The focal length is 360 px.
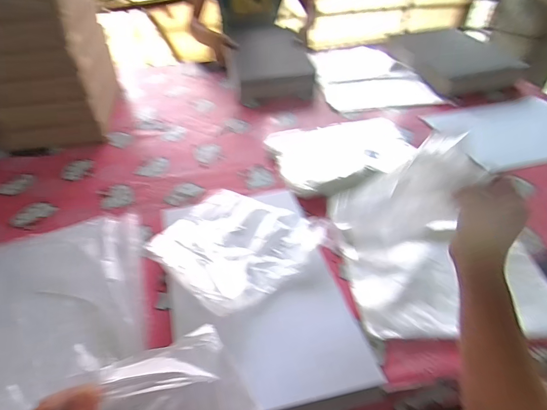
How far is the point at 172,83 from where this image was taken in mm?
1191

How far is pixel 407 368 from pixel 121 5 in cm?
191.7

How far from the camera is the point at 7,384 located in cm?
47.3

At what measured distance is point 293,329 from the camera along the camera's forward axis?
0.500 metres

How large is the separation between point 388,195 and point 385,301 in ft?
0.727

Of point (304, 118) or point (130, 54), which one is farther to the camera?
point (130, 54)

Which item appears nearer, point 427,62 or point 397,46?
point 427,62

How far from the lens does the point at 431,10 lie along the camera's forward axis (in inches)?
83.16

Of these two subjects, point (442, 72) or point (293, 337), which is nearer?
point (293, 337)

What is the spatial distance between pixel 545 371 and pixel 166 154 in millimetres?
839

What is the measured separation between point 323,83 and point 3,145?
939mm

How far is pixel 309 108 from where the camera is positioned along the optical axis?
1.096 metres

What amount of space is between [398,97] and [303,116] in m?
0.291

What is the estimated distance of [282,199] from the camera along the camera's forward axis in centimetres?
70.6

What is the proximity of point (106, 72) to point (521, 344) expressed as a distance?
114.2cm

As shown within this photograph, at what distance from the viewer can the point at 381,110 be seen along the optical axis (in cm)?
111.0

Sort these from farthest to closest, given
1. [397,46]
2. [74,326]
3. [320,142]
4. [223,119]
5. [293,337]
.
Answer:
[397,46], [223,119], [320,142], [74,326], [293,337]

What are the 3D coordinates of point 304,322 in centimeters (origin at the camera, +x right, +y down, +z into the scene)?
(4.2, 16.6, 50.7)

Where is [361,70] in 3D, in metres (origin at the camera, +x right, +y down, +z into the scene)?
(0.307, -0.474, 1.296)

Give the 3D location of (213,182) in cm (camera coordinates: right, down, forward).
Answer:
(-14.2, -5.3, 82.8)

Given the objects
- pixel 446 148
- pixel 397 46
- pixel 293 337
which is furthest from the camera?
pixel 397 46

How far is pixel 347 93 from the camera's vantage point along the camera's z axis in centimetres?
114.3

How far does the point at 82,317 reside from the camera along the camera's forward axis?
55.3 cm
